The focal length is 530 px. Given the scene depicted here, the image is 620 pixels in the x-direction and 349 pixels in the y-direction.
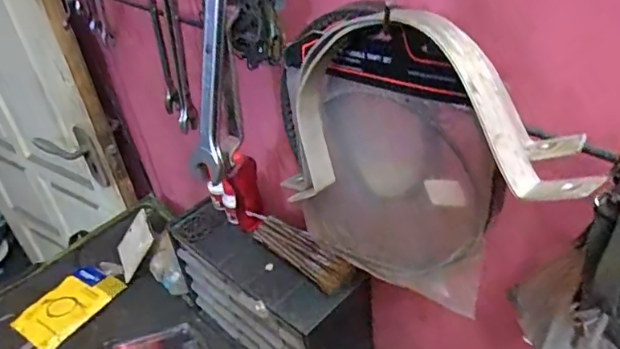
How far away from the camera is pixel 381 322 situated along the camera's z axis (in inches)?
29.54

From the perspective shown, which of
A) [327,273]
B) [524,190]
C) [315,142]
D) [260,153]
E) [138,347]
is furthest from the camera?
[138,347]

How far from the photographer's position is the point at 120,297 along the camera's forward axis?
0.937m

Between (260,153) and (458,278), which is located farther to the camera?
(260,153)

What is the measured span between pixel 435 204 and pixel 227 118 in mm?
244

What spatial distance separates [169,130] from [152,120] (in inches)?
1.59

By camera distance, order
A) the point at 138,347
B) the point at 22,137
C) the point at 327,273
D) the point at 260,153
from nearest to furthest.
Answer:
the point at 327,273
the point at 260,153
the point at 138,347
the point at 22,137

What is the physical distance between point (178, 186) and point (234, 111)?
2.188 feet

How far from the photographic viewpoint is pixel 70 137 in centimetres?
111.5

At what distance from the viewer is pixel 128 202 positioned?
48.20 inches

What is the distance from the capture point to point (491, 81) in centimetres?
35.7

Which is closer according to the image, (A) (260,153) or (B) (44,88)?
(A) (260,153)

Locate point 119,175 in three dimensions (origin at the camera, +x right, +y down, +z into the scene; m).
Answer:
(-0.409, 0.003, 1.130)

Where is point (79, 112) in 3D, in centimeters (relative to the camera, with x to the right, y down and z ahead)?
(-45.1, -12.2, 103.4)

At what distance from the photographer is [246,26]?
557 mm

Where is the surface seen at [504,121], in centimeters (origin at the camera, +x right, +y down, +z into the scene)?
(13.1, -3.5, 35.5)

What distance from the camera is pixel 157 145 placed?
112.3 cm

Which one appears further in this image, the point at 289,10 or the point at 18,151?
the point at 18,151

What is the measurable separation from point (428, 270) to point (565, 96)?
19.4 centimetres

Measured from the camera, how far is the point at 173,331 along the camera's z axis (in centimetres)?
87.2

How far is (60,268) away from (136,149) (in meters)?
0.283

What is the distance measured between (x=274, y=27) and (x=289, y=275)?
329 millimetres

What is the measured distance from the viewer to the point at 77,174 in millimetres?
1231
